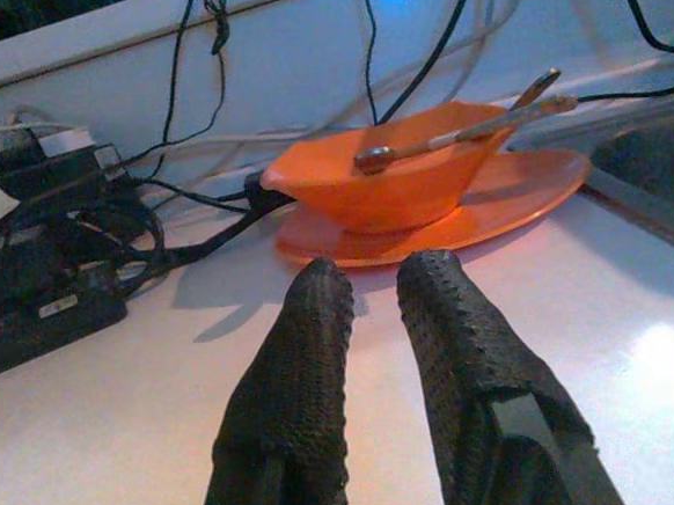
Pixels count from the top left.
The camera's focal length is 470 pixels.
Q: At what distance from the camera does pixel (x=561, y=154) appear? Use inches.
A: 13.7 in.
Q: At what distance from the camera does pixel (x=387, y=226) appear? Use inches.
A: 12.3 in.
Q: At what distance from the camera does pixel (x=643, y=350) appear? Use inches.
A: 6.6 in.
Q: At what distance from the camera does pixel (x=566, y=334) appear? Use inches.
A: 7.4 in.
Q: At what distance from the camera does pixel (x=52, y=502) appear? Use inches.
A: 7.2 in.
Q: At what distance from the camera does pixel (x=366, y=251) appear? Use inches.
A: 11.8 in.
